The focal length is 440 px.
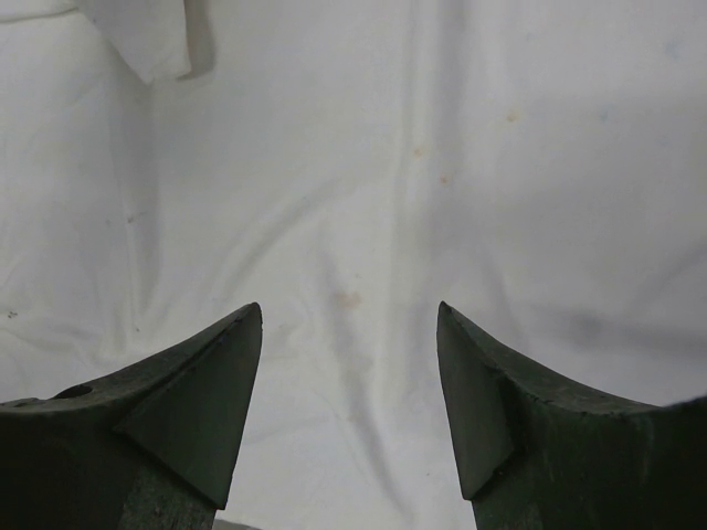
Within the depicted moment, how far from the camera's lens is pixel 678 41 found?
0.188m

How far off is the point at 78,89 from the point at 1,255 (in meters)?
0.155

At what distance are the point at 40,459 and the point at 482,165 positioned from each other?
0.686 feet

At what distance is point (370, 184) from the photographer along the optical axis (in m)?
0.240

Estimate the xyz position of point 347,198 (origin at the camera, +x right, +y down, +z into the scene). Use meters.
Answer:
(-0.009, -0.037, 0.245)

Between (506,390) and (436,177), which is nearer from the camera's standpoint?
(506,390)

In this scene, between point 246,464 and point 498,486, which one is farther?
point 246,464

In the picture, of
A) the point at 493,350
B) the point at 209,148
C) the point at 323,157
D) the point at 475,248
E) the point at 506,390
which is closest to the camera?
the point at 506,390

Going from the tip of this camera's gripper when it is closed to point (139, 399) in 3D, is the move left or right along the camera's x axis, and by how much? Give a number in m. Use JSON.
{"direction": "left", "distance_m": 0.032}

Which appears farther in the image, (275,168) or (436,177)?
(275,168)

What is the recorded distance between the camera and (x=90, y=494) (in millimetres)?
61

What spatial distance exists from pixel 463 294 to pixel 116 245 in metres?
0.242

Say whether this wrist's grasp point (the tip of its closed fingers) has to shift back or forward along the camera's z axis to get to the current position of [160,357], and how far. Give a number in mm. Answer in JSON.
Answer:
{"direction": "back", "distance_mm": 52}

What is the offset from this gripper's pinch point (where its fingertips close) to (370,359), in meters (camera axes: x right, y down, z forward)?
(0.010, 0.037, 0.101)

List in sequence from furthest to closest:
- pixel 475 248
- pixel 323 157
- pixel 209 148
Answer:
pixel 209 148 > pixel 323 157 > pixel 475 248

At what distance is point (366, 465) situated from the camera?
10.18 inches

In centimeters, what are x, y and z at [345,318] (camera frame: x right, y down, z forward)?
(-1.0, 3.2, 25.3)

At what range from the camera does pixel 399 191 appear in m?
0.236

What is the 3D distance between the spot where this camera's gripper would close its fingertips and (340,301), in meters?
0.104

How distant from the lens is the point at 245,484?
0.290 meters

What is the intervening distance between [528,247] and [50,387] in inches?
14.67

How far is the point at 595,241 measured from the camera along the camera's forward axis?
8.14 inches

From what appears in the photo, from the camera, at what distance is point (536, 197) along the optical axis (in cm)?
21.3

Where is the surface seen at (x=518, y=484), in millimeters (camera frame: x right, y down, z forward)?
(26, 37, 72)

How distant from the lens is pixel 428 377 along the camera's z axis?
0.240 metres

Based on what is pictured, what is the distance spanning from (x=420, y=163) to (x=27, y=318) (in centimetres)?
33.5

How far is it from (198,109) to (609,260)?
25.0 centimetres
